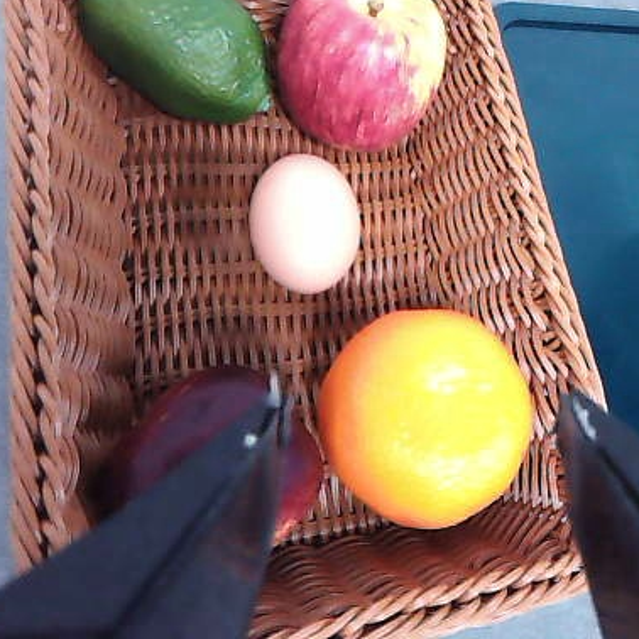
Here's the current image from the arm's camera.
Would a 0.7in slot accommodate the egg seen at x=303, y=207 widthwise? no
Find the distance between the apple seen at x=360, y=65 and the wicker basket seen at x=137, y=288. Use a full sentence. The 3D distance between the apple seen at x=360, y=65 and the wicker basket seen at x=137, y=288 comes to 4.9in.
